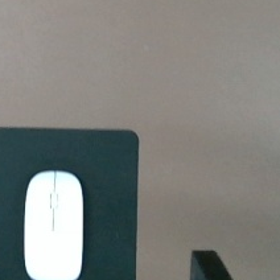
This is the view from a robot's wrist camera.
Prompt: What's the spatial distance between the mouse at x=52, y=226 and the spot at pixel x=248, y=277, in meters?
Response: 0.208 m

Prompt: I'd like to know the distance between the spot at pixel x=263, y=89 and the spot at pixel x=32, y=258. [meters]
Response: 0.287 m

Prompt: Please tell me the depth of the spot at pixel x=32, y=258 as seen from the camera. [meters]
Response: 0.510 m

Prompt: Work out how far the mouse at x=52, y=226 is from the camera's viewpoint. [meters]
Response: 0.507 m

